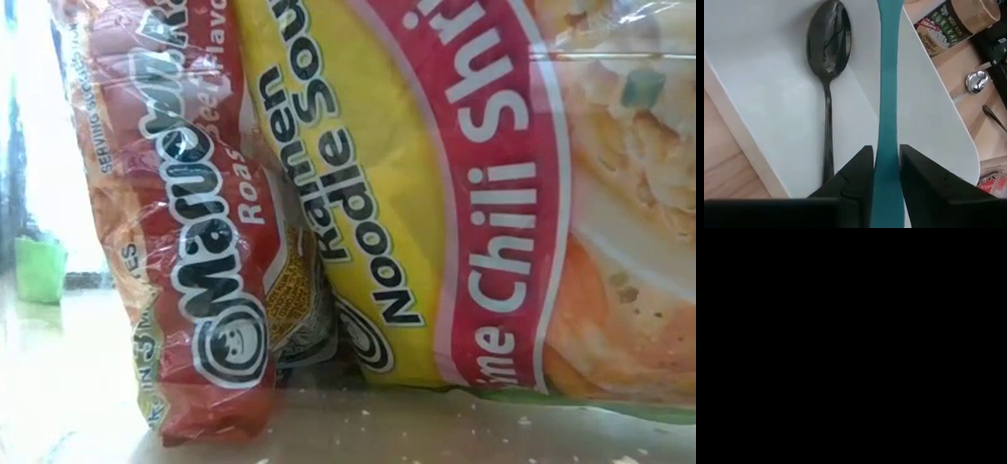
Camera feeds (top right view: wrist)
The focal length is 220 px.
Input: Depth order question: does the spot at [747, 50] come after the spot at [805, 46] going away from the camera?
Output: no
Input: Tell me the distance between the camera and the black metal spoon near [829, 69]. (in centimetres)
Output: 19.3
Input: Figure out whether the white rectangular tray near [748, 95] or the teal flat-handled utensil near [887, 95] is nearer the camera.
Output: teal flat-handled utensil
Input: Does the spot at [857, 145] lie farther from the camera than the spot at [996, 91]?
Output: no
Input: How far is the spot at [761, 13] from where the picture was taken? (in centimetres)
Output: 17.7
